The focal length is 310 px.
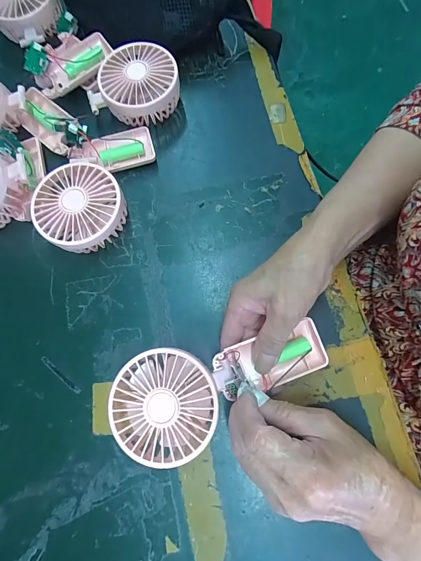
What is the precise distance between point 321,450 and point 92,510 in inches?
8.03

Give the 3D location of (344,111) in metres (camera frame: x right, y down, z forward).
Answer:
(0.575, -0.729, 1.321)

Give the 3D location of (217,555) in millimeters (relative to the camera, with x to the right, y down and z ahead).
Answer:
(5, 221, 264)

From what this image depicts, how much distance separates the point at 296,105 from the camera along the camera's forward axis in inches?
51.03

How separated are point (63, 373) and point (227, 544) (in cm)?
20.2

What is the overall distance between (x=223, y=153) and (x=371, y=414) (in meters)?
0.30

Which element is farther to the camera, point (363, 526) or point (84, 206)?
point (84, 206)

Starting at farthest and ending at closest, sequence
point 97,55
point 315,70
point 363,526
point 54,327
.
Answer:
1. point 315,70
2. point 97,55
3. point 54,327
4. point 363,526

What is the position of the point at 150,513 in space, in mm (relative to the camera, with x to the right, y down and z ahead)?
(-51, 195, 271)

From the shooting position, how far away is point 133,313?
0.31m

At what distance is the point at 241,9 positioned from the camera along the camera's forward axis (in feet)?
1.11

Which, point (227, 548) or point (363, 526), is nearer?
point (363, 526)

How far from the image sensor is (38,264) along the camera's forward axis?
1.063 feet

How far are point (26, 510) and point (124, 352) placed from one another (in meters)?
0.15

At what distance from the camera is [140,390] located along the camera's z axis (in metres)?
0.25

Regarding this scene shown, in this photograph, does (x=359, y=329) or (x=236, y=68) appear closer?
(x=359, y=329)

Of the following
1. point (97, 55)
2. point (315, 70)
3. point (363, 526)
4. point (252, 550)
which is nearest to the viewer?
point (363, 526)

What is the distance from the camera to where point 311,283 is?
236mm

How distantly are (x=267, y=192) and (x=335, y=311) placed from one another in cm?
14.1

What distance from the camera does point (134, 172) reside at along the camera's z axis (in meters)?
0.34

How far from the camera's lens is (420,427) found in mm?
294

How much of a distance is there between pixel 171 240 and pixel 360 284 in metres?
0.20

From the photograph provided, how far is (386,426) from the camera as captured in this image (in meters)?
0.28
